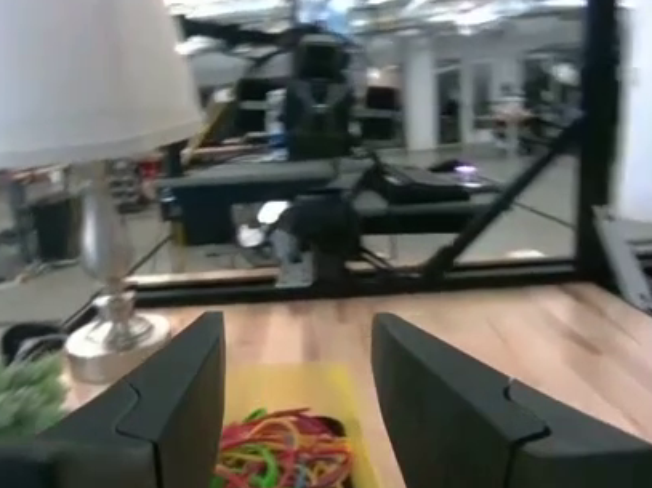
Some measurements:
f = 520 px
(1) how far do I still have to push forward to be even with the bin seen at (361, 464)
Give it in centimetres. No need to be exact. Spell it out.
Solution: Sixteen centimetres.
